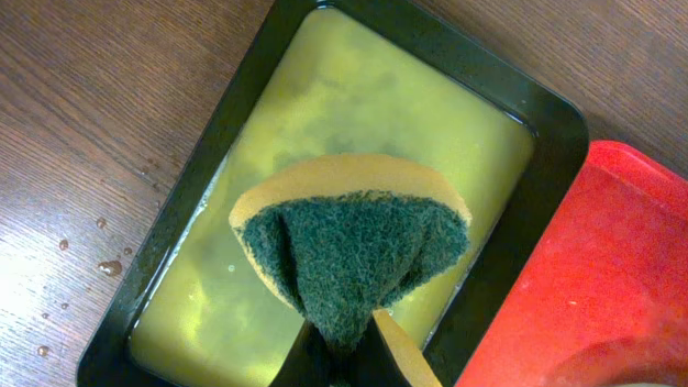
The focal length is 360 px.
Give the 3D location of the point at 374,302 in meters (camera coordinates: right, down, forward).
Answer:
(0.006, 0.022, 0.073)

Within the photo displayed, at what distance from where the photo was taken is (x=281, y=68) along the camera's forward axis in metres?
0.224

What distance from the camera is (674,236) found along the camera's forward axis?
0.249m

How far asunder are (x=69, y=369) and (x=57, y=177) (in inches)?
4.84

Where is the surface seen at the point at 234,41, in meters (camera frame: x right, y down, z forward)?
(-0.069, -0.096, 0.224)

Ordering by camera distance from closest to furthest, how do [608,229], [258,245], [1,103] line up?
[258,245] < [1,103] < [608,229]

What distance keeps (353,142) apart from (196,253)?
0.402 ft

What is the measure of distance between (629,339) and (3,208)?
0.426 metres

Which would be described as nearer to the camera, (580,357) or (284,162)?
(284,162)

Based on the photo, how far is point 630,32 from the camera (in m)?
0.241

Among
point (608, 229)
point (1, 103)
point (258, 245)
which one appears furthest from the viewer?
point (608, 229)

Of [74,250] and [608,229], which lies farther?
[608,229]

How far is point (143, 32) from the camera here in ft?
0.722

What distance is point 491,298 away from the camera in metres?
0.210

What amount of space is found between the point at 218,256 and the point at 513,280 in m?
0.179

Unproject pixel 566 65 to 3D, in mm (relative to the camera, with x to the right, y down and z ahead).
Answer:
(151, -87, 239)

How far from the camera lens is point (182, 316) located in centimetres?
22.7

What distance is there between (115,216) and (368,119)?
171 millimetres

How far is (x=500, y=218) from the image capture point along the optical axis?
0.785 feet

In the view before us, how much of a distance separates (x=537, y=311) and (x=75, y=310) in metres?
0.306

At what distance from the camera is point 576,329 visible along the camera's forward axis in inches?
9.77

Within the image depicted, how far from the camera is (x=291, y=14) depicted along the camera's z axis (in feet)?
0.677

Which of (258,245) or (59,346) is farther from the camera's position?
(59,346)
